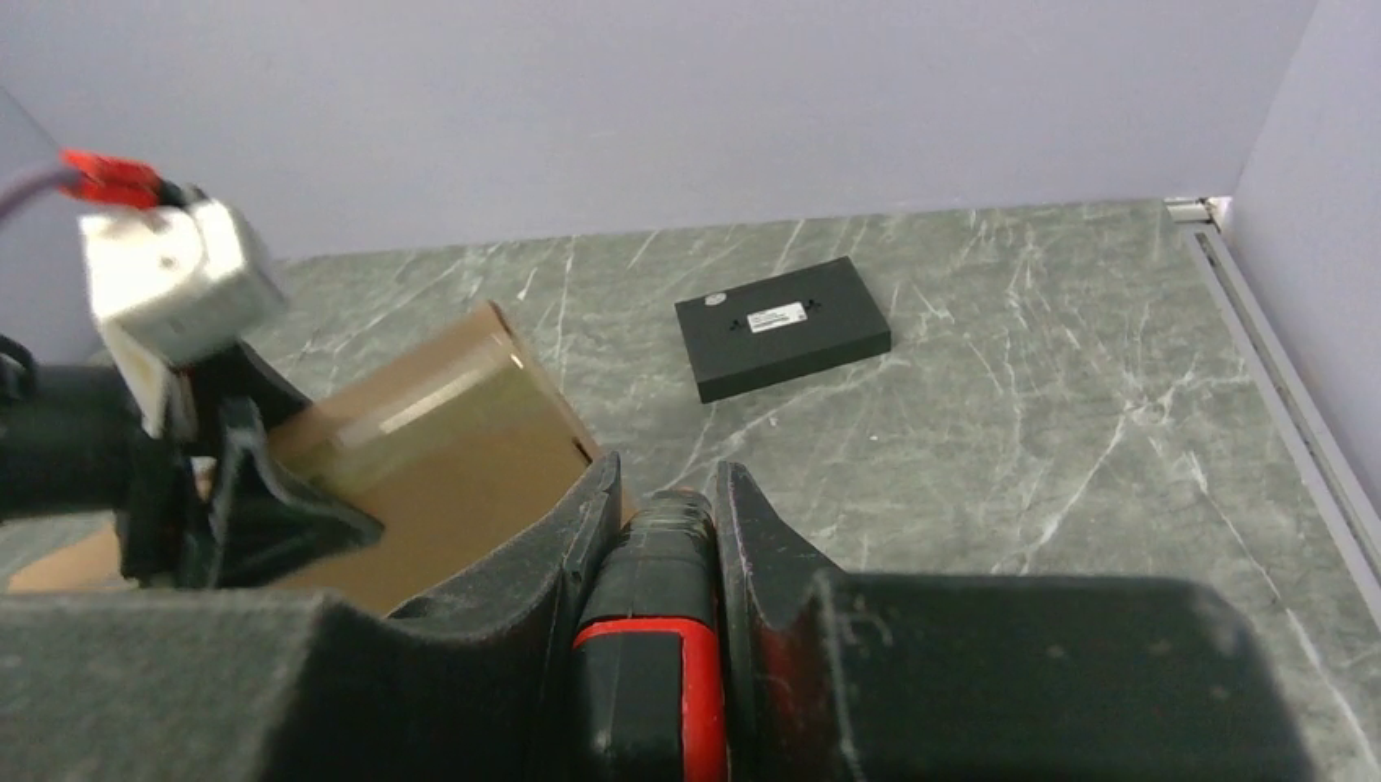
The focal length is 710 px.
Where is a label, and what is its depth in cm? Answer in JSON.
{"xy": [779, 316], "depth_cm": 58.3}
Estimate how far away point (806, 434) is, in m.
0.532
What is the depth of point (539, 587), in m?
0.080
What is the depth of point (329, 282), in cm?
78.0
